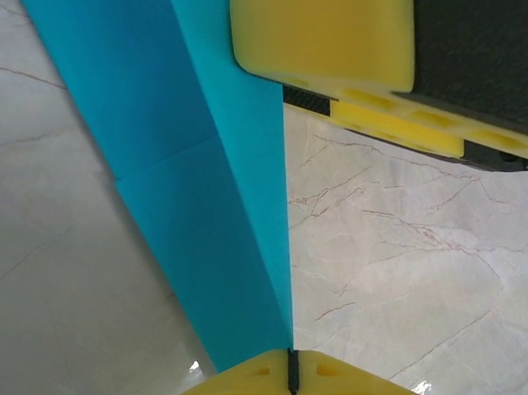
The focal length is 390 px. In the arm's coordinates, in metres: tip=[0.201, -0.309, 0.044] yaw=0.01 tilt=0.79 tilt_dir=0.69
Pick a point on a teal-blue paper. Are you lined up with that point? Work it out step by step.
Teal-blue paper: pixel (185, 128)
Spot straight below the gripper: (265, 359)
Error right in the image: about -0.025 m
Error up in the image: about 0.055 m
Image right, in the arm's axes = (cos(yaw), sin(yaw)) = (cos(0.01), sin(0.01)) = (1.000, 0.010)
Image up, in the arm's axes = (-sin(yaw), cos(yaw)) = (-0.010, 1.000)
Move = error right * image right + error up * image up = -0.025 * (1.000, 0.010) + 0.055 * (-0.010, 1.000) = (-0.026, 0.055) m
New position = tip + move = (0.201, -0.309) + (-0.026, 0.055) = (0.175, -0.254) m
Length of the move = sqrt((-0.026)^2 + 0.055^2) = 0.061 m
Lined up (within 0.02 m)? 0.061 >= 0.02, so no
